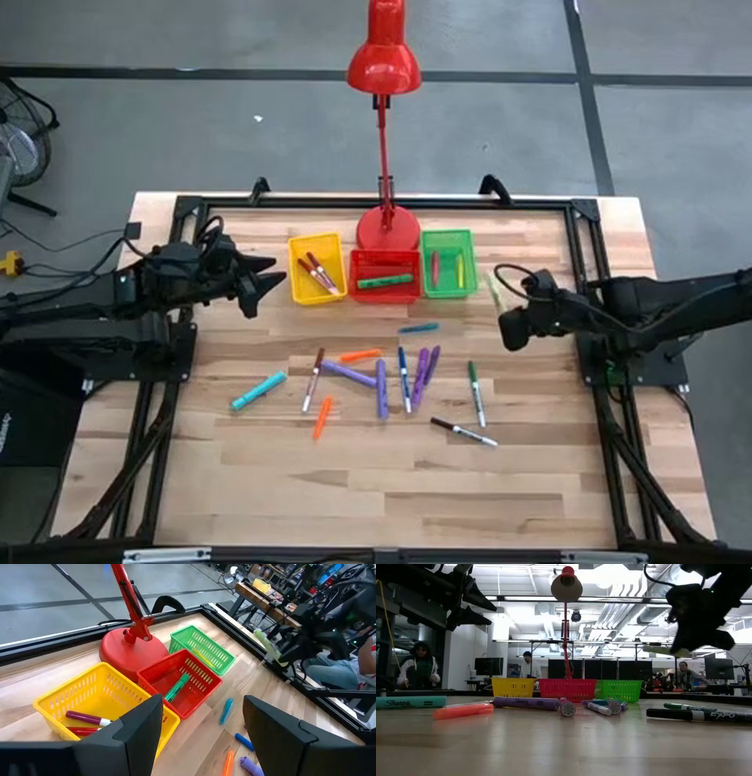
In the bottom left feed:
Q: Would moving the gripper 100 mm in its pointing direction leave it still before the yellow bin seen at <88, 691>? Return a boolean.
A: true
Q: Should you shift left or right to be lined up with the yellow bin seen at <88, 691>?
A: left
